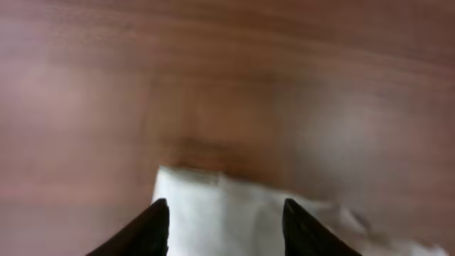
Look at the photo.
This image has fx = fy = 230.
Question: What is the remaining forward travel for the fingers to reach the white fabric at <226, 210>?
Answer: 3.1 inches

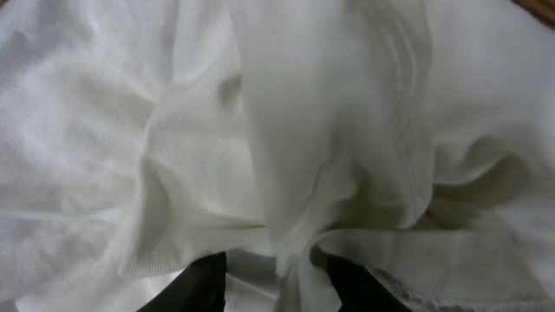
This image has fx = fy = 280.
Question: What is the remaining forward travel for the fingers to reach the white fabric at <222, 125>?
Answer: 0.6 inches

